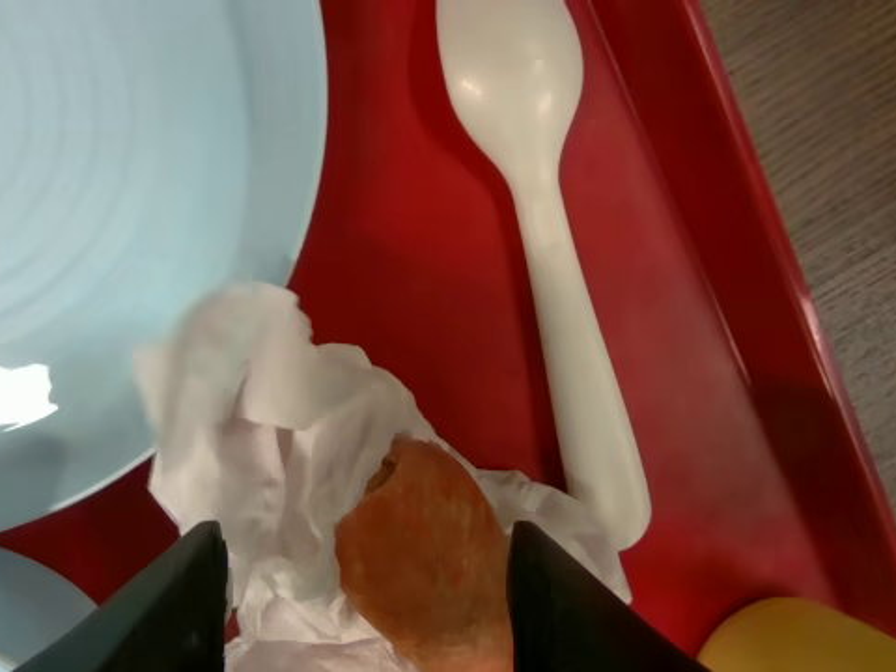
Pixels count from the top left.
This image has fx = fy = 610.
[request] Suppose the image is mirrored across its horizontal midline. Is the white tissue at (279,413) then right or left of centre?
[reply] Left.
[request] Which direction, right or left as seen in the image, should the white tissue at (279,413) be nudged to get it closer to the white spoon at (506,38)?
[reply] Right.
